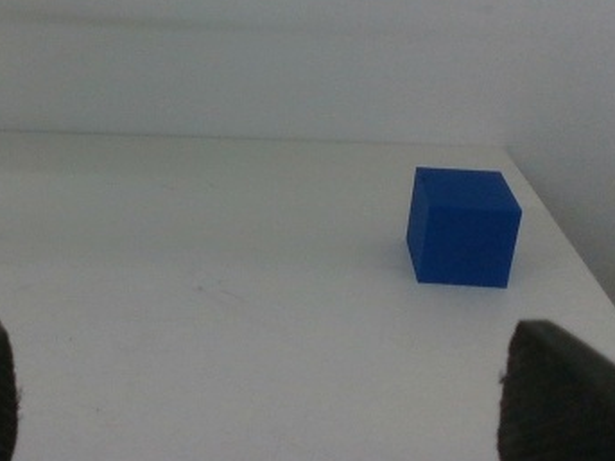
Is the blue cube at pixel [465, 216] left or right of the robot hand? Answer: Right
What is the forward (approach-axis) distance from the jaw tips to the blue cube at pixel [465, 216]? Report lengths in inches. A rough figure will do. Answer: 13in
